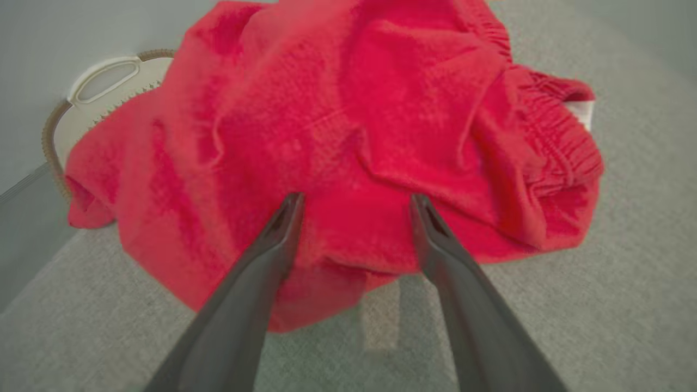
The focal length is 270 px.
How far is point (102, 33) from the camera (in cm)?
35.9
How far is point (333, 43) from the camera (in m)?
0.105
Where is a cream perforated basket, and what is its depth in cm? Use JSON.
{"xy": [103, 81], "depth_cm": 40.3}
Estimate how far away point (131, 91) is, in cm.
43.9
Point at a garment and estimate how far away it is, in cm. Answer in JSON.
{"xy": [348, 120], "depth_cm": 10.9}
